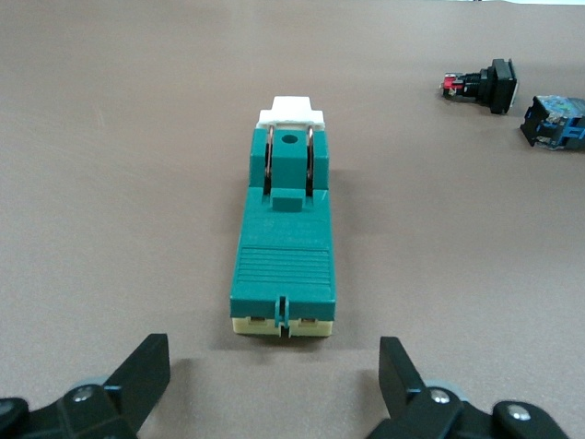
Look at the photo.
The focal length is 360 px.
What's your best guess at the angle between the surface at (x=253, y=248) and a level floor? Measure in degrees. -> 3°
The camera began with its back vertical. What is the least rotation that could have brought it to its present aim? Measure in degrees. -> 44°
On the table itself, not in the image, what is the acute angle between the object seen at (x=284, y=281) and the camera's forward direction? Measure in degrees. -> 1°
